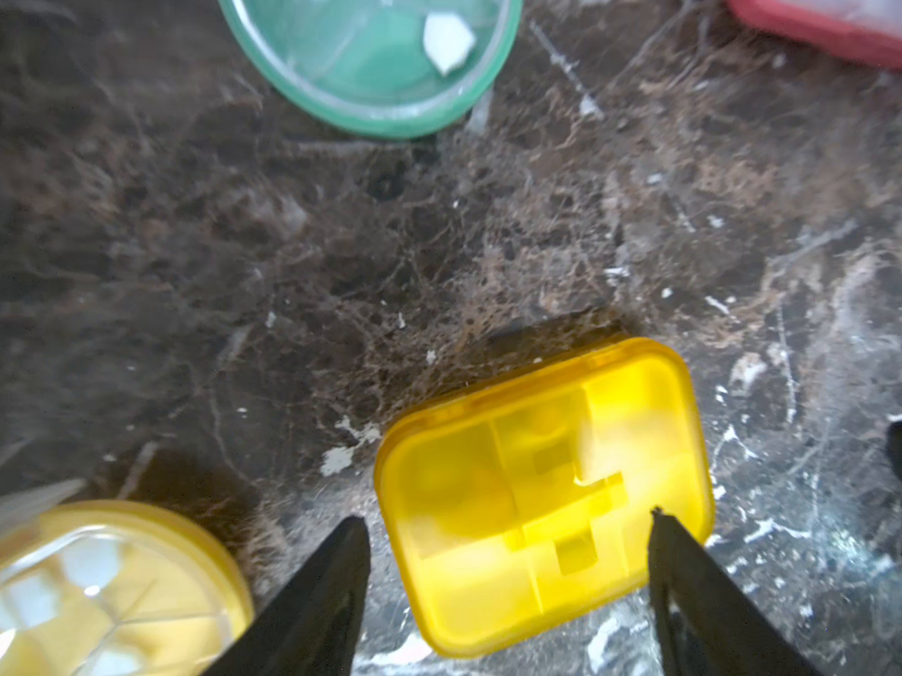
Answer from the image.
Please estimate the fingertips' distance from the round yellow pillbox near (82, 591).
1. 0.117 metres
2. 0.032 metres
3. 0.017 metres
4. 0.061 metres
1

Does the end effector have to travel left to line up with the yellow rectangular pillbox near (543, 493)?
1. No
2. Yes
1

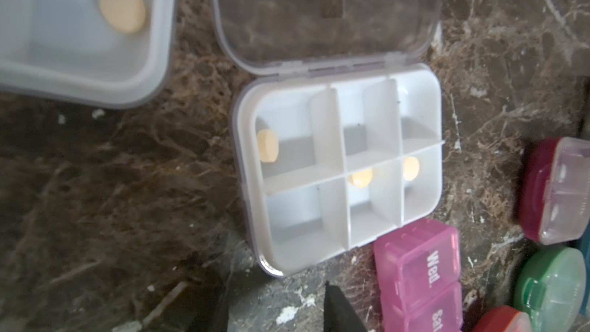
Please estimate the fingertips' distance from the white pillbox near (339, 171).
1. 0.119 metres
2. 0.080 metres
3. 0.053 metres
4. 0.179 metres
3

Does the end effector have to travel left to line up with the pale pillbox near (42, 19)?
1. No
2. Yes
2

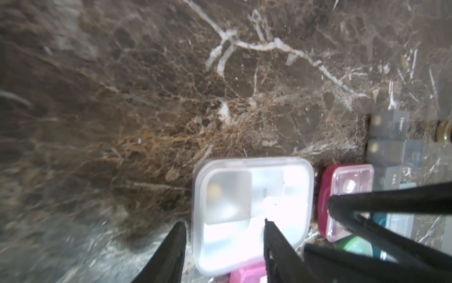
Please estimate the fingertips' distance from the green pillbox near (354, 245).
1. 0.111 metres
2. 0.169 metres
2

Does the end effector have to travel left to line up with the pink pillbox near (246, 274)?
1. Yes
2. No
2

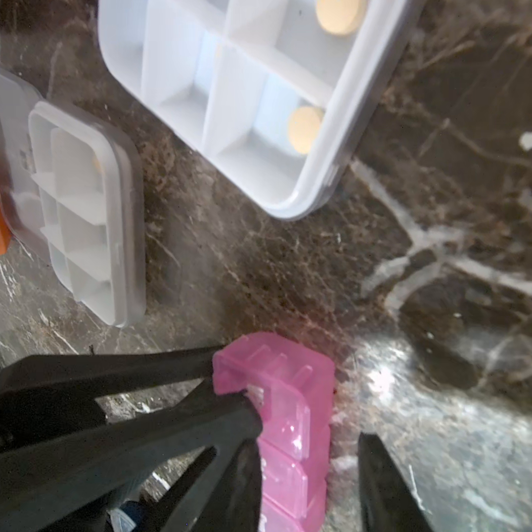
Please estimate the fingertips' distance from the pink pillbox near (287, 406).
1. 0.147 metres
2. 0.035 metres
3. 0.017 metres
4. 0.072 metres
3

